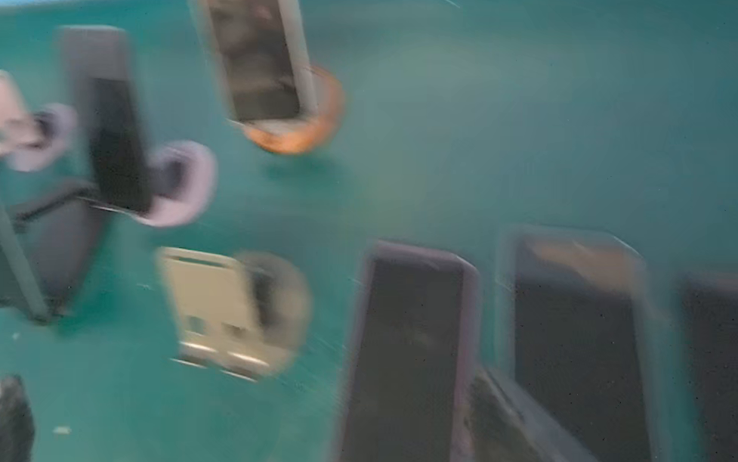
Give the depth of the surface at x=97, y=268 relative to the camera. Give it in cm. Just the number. 43
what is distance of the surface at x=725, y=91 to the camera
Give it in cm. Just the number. 41
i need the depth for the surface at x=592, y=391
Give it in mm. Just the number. 346
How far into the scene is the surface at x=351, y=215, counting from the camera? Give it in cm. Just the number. 41
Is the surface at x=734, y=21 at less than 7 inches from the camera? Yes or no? No
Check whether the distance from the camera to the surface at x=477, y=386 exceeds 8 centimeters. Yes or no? Yes
